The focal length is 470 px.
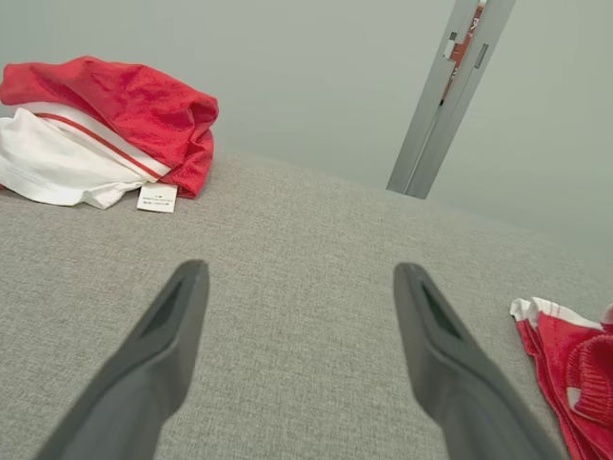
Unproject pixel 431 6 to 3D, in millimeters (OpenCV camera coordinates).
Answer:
(177, -317, 678)

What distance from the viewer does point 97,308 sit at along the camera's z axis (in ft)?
0.80

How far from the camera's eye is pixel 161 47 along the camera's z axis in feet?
2.40

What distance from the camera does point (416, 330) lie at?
0.09m

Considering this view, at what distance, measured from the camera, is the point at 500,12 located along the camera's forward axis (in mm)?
675

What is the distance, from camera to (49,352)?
0.702ft

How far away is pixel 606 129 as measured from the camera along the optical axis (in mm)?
737

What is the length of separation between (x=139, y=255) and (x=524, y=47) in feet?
2.12

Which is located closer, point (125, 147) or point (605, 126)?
point (125, 147)

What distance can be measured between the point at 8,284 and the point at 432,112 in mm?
657

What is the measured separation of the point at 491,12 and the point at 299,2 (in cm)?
27.3

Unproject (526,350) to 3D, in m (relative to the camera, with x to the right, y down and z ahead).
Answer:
(0.139, 0.076, 0.295)

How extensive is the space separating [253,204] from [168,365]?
0.30m

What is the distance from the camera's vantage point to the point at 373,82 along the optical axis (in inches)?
28.87

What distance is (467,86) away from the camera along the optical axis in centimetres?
72.6

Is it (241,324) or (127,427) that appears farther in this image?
(241,324)

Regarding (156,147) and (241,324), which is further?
(156,147)

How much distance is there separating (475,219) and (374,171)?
345 millimetres

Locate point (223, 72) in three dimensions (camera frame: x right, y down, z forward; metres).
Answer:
(-0.133, -0.250, 0.744)

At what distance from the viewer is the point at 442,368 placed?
0.257 feet

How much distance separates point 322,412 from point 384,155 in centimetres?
61.6

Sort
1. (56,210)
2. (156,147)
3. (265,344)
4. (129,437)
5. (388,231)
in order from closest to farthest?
(129,437)
(265,344)
(56,210)
(156,147)
(388,231)

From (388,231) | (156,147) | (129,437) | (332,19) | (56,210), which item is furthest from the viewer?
(332,19)
